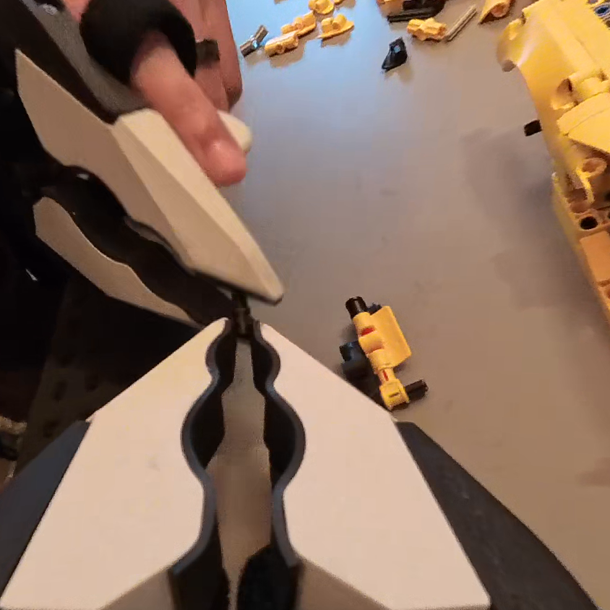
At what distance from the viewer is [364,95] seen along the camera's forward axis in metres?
0.314

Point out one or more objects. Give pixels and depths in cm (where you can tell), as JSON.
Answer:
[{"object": "grey table", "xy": [395, 197], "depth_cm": 25.3}, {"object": "small black pin", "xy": [242, 313]}, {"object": "small yellow-and-black subassembly", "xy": [379, 351], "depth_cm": 19.1}]

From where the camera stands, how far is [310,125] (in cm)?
31.9

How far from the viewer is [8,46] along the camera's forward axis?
0.487 feet

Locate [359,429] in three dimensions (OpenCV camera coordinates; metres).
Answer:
(0.010, 0.024, 0.093)

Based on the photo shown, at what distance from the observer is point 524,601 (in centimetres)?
6.3

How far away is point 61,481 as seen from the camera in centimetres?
7.4

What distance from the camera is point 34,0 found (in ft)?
0.470

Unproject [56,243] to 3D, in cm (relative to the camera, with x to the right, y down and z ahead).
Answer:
(-9.4, -2.2, 18.3)

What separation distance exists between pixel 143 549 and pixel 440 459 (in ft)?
0.171

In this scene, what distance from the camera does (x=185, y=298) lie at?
0.159 metres

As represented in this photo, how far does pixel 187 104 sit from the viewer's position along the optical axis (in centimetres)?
15.7
